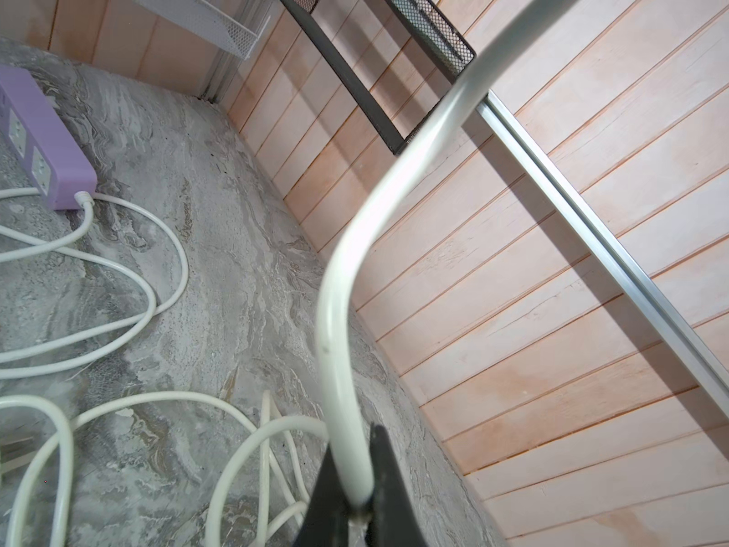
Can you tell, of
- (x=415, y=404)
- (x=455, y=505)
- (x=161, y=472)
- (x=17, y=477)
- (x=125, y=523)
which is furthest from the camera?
(x=415, y=404)

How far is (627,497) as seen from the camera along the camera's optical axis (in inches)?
18.49

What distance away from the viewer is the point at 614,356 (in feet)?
1.499

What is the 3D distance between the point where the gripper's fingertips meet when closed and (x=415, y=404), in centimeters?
50.5

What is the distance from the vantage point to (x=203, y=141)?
569 millimetres

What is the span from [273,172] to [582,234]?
589 millimetres

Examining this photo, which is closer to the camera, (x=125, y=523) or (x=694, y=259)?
(x=125, y=523)

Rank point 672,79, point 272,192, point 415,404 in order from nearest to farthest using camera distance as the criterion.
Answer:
point 672,79
point 415,404
point 272,192

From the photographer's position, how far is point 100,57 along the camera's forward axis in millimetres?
538

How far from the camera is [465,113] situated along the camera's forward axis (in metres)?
0.073

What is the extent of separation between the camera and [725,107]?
0.376 m

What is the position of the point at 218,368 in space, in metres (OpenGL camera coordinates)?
(-0.168, -0.101, -0.351)

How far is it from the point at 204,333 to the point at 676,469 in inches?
26.08

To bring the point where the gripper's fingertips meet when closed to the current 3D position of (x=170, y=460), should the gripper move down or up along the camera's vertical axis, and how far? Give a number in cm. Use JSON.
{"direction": "down", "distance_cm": 10.7}

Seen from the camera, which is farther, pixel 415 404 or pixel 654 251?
pixel 415 404

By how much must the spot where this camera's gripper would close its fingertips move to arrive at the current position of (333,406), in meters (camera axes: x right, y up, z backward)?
(-0.006, 0.024, 0.032)

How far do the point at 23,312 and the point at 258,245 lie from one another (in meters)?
0.286

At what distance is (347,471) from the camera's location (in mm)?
65

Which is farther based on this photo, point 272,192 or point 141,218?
point 272,192

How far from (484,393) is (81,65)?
0.824 metres

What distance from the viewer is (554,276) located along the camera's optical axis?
0.479 m

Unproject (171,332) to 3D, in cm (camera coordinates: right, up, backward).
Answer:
(-21.3, -6.1, -33.6)

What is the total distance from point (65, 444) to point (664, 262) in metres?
0.666

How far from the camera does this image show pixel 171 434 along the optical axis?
0.285m

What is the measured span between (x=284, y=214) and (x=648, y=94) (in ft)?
1.925

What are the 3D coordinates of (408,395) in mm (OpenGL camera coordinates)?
(79, -208, -561)

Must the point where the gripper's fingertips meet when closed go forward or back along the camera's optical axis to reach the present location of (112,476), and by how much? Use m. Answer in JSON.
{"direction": "forward", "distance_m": 0.148}
